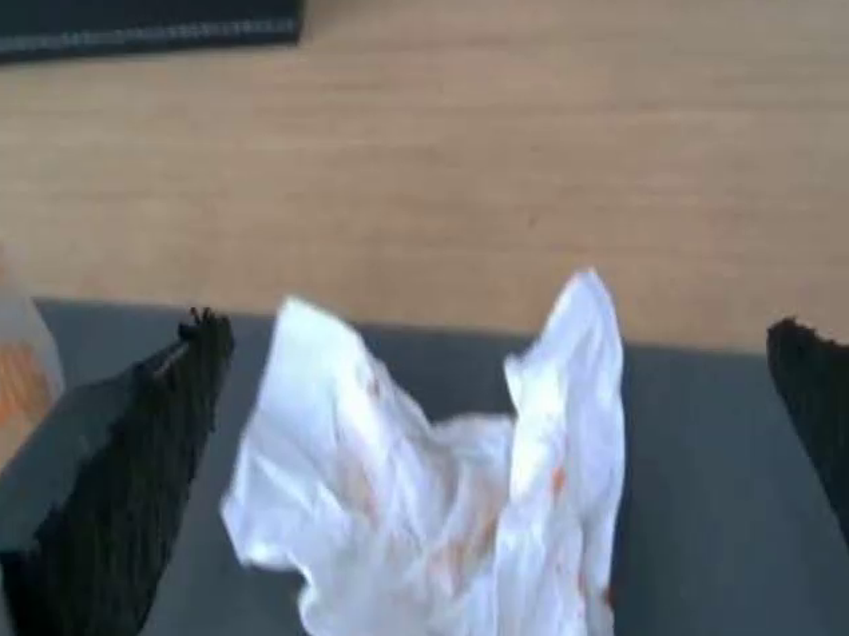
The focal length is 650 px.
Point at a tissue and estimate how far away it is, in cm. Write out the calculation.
Pixel: (445, 540)
Endpoints: (224, 520), (617, 517)
Size in pixels = sqrt((617 - 224)**2 + (520 - 517)**2) = 393 px
Real size ~ 9.8 cm
Depth = focal length * real size / size in pixels = 650 * 9.8 / 393 = 16.2 cm
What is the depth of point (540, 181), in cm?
25.7
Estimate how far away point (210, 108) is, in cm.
28.4
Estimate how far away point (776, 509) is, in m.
0.183
